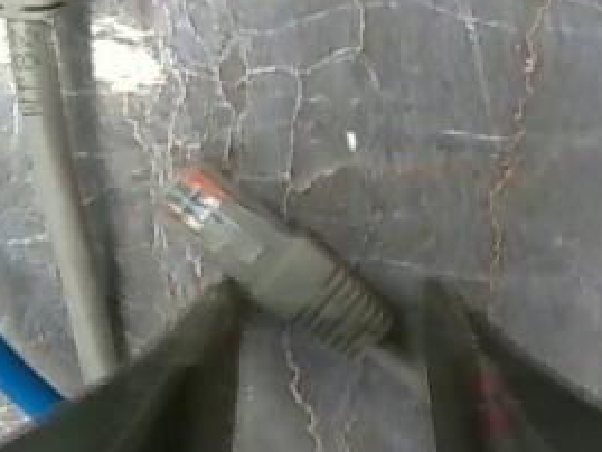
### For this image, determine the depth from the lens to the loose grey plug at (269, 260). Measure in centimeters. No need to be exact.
14 centimeters, roughly.

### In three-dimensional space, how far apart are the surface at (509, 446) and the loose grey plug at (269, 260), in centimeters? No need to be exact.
I get 7 centimeters.

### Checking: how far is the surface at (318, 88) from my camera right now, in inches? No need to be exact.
It's about 6 inches away.

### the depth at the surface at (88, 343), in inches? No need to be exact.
Its depth is about 6 inches.

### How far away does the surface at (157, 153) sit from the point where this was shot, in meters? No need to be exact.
Depth: 0.15 meters.

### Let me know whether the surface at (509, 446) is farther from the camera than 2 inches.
yep

